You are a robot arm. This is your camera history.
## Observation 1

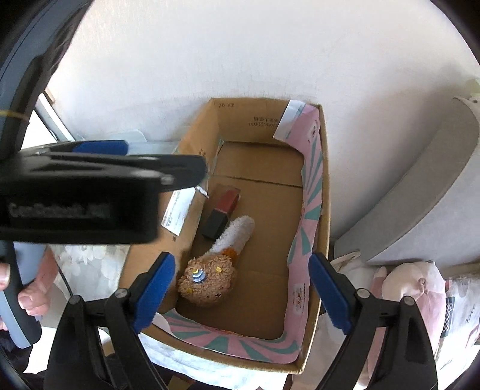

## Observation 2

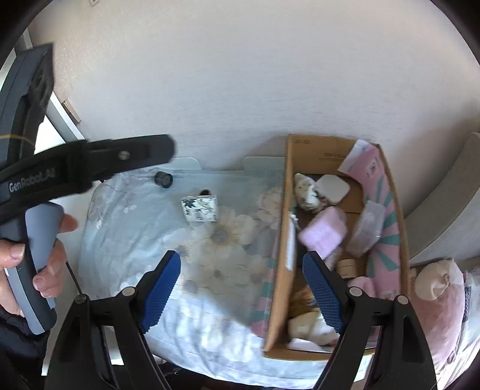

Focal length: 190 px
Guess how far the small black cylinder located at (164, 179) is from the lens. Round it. 15 in
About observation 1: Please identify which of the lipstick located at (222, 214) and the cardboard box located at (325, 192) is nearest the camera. the cardboard box
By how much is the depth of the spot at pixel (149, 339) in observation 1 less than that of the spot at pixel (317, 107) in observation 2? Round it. 2 in
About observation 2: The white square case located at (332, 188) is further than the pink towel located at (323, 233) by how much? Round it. 3 in
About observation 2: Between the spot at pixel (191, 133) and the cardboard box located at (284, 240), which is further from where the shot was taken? the spot at pixel (191, 133)
